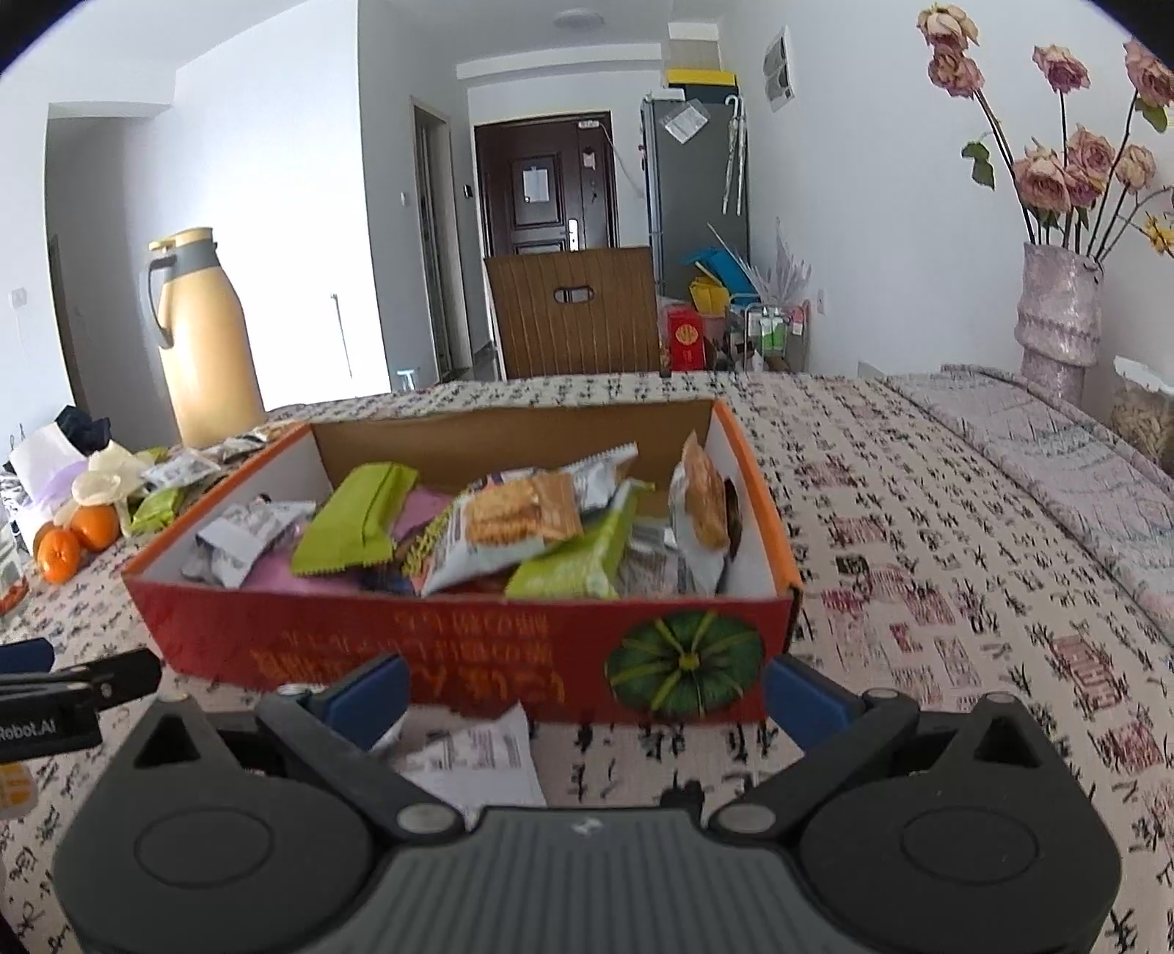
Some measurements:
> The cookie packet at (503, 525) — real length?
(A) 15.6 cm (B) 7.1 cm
B
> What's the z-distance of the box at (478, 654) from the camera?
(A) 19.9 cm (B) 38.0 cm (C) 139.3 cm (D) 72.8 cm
A
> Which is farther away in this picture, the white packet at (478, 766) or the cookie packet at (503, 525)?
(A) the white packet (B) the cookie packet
B
